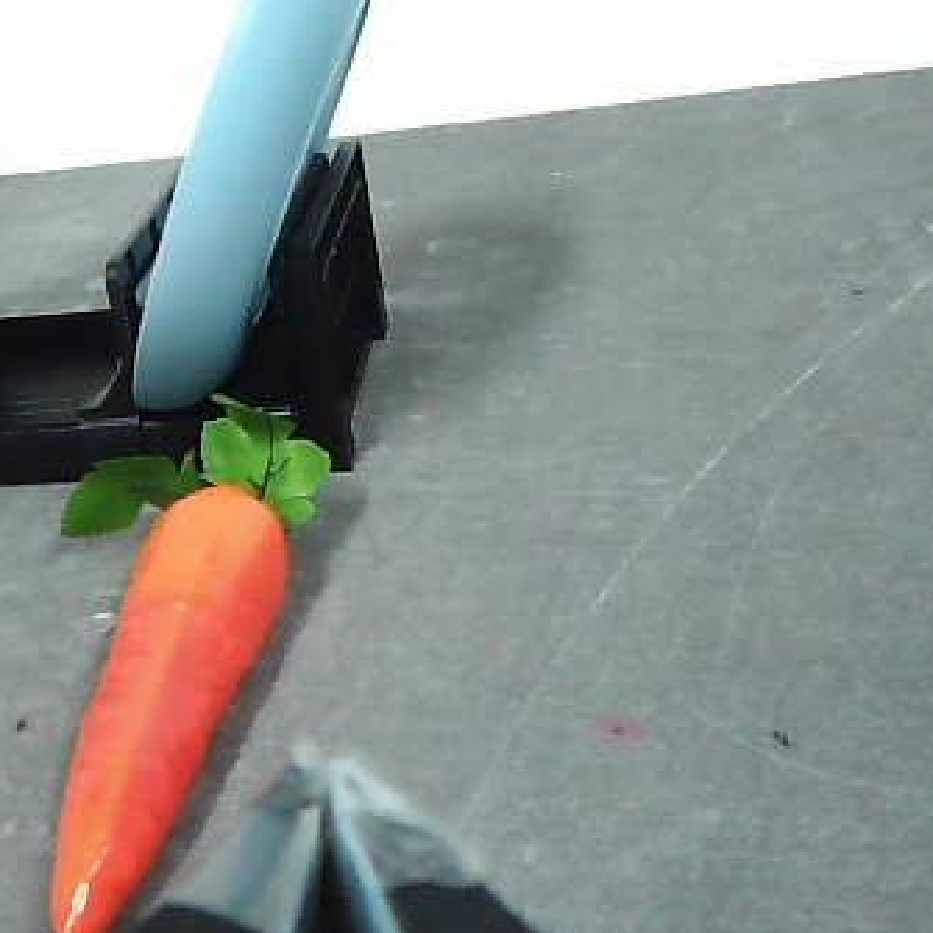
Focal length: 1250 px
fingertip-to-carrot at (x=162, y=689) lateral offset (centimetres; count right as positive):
-4
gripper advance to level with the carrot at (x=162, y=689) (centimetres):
16
